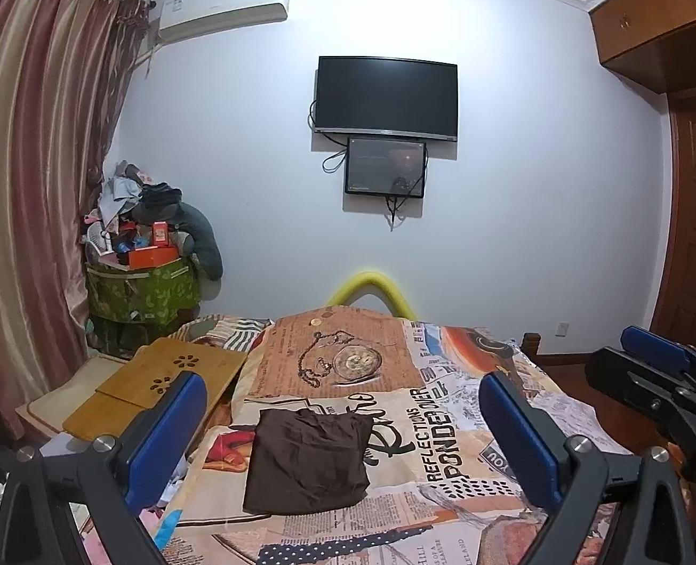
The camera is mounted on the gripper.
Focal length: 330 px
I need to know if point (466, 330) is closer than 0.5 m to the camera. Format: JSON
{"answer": false}

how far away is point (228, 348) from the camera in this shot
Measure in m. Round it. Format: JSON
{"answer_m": 1.0}

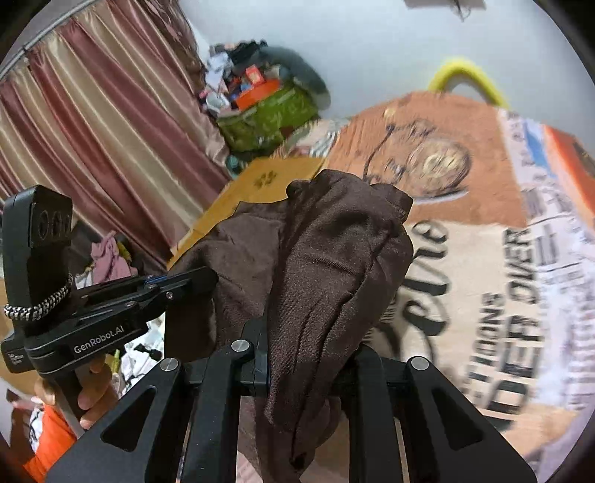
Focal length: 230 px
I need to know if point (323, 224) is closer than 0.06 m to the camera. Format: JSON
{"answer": false}

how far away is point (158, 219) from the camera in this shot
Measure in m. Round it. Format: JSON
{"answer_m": 1.3}

